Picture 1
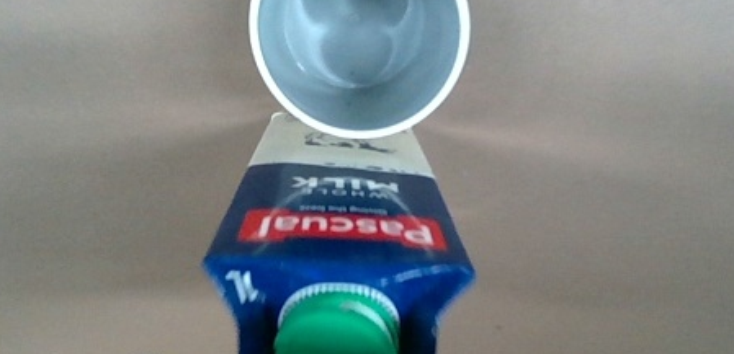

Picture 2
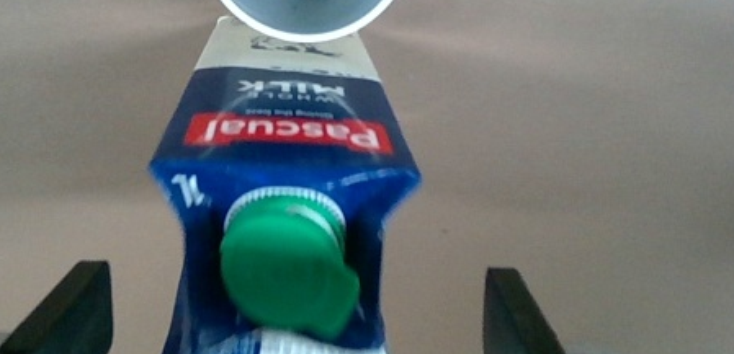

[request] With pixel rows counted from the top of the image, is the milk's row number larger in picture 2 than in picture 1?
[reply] no
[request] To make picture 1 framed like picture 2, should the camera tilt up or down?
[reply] down
